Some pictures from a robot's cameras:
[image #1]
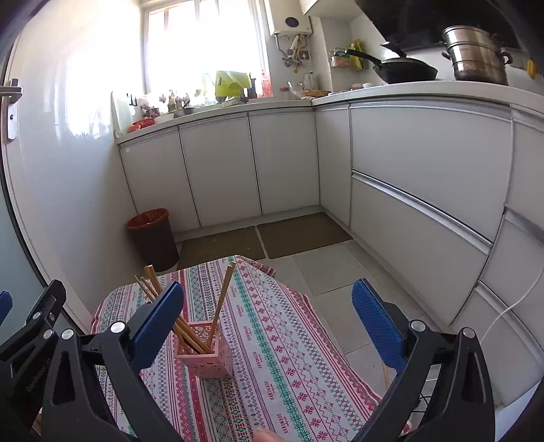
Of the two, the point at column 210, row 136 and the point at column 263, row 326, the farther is the point at column 210, row 136.
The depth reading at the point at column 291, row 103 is 109.3 cm.
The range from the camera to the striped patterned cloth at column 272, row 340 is 39.6 cm.
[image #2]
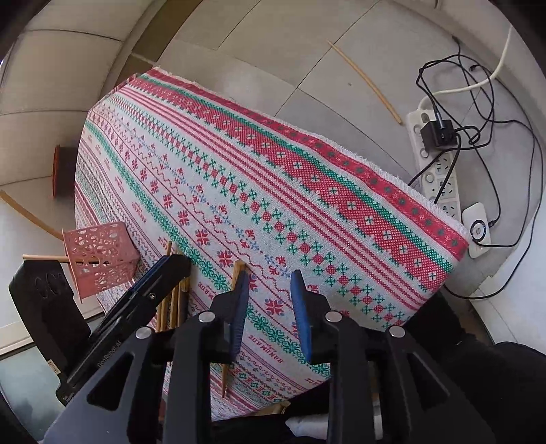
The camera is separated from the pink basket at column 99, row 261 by 19.9 cm.
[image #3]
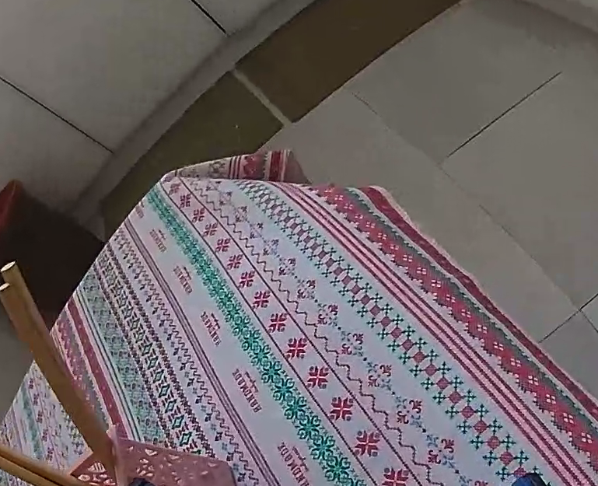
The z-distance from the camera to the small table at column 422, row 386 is 26.4 cm.
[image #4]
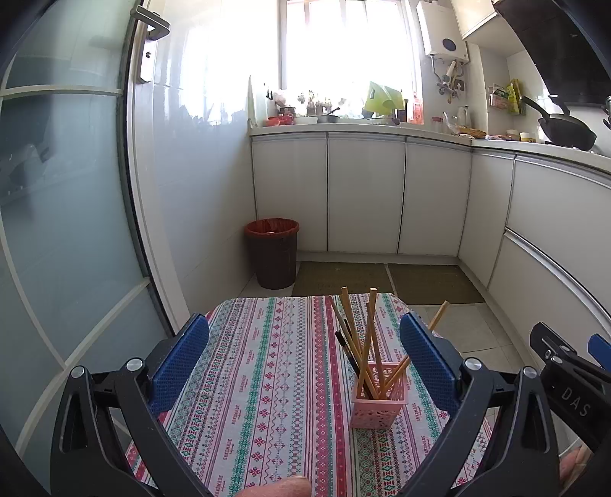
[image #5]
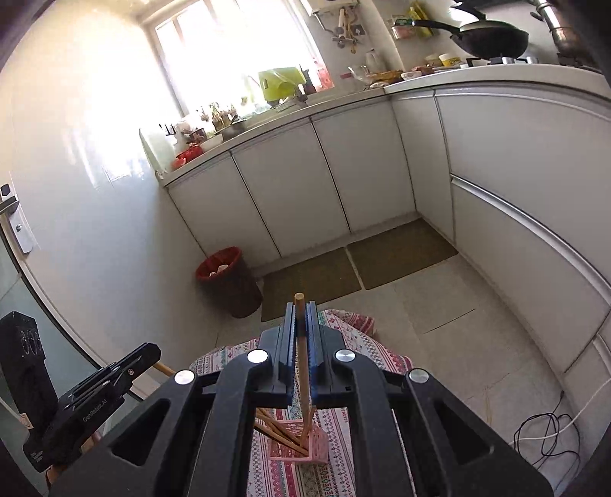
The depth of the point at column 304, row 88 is 131.5 cm.
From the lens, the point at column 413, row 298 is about 88.0 cm away.
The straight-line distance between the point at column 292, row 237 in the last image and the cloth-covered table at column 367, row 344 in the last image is 85.6 cm.
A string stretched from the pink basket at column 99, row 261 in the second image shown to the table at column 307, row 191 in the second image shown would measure 25.7 cm.
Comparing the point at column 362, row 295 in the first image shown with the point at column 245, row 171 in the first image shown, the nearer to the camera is the point at column 362, row 295 in the first image shown.
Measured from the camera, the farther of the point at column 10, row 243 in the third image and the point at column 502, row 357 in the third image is the point at column 10, row 243 in the third image.
